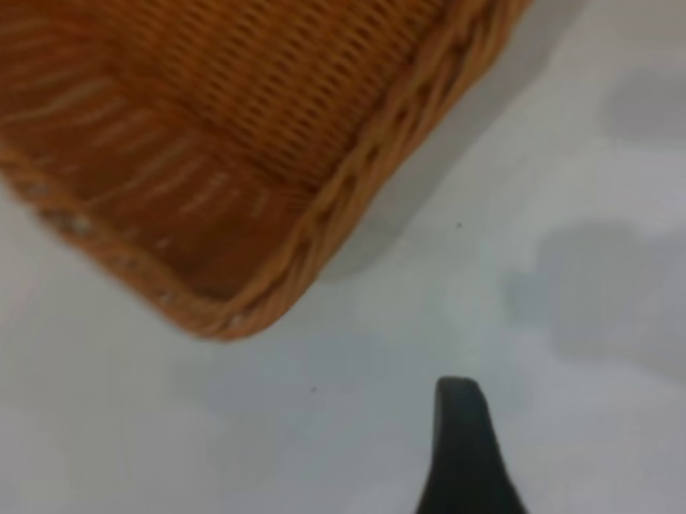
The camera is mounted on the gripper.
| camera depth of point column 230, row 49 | 0.299m |
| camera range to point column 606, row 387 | 0.269m |
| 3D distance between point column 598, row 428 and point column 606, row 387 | 0.018m |
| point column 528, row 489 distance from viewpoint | 0.286m |
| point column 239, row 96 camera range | 0.301m |
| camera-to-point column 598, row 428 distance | 0.272m |
